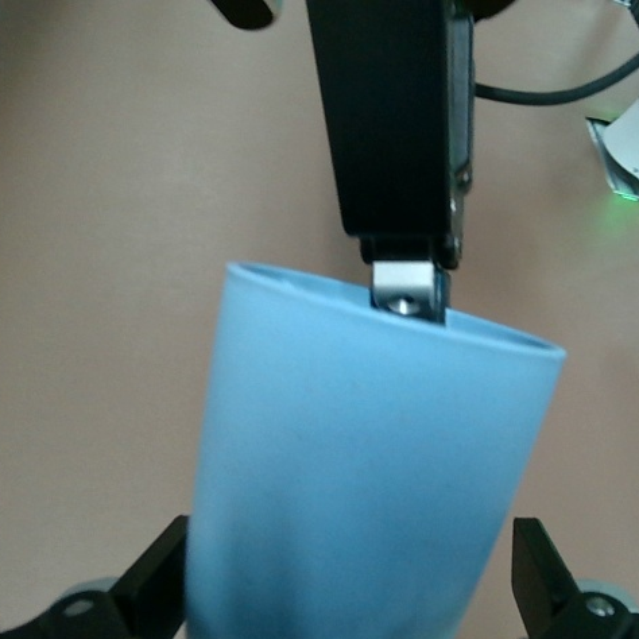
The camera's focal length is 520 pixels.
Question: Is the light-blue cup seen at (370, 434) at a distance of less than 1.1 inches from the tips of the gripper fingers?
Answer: No.

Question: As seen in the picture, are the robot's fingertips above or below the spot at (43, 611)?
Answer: Above.

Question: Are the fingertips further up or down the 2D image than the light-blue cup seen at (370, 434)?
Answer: Down.

